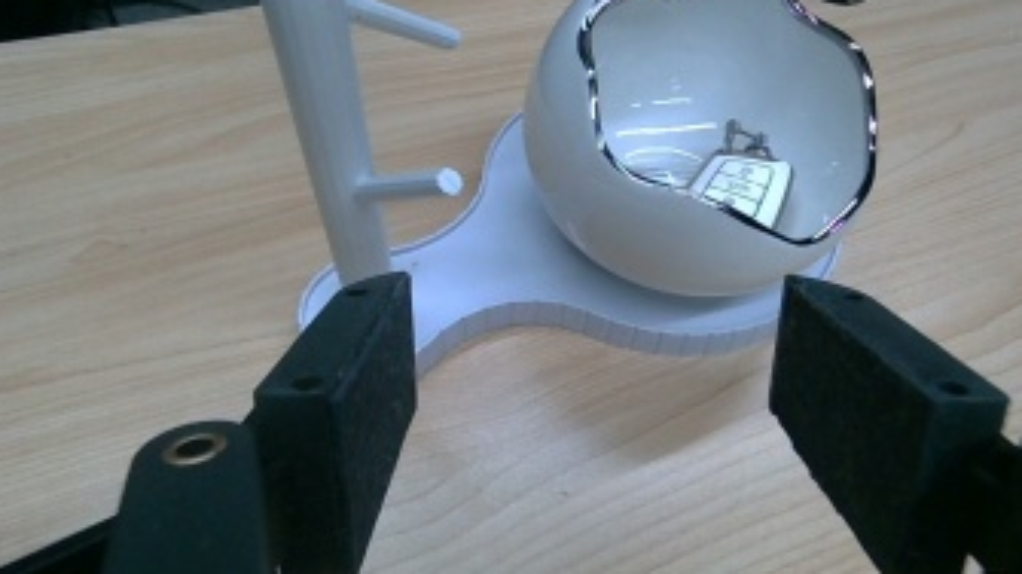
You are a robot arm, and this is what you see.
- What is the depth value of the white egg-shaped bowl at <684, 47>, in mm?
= 284
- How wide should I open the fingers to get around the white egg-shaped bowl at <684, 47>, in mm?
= 122
